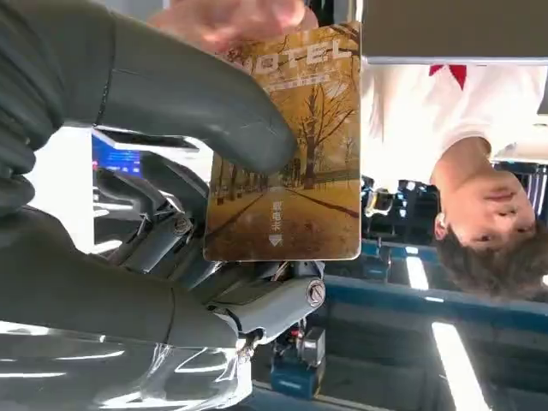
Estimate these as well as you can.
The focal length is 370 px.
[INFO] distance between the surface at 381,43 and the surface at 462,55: 0.034 m.
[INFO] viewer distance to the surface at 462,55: 0.150 m.
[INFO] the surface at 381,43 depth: 0.161 m.
